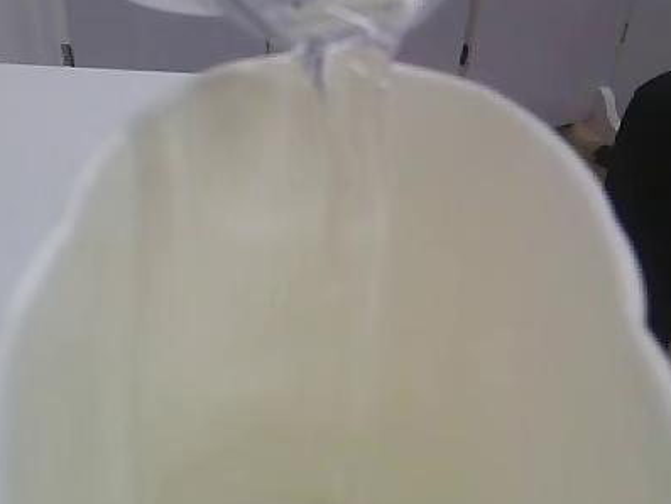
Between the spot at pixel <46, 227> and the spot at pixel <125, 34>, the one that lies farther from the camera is the spot at pixel <125, 34>.
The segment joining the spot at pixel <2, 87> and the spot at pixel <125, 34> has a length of 1115 millimeters.
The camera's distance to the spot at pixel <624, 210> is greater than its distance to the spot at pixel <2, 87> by 640 millimeters.
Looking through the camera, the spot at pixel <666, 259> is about 1150 millimeters away.
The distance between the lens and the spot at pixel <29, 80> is 501 millimeters.
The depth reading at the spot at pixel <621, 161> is 1115 millimeters.
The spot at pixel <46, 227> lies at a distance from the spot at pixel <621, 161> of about 902 millimeters.
